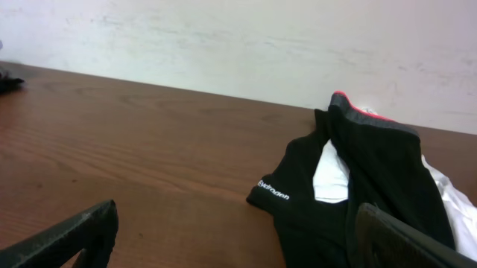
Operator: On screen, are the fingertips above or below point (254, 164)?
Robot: below
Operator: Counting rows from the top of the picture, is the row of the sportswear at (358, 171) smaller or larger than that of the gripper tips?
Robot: smaller
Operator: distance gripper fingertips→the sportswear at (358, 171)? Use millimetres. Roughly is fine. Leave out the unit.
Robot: 308
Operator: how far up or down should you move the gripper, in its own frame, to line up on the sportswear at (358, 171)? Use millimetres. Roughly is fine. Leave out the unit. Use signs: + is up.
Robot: -123
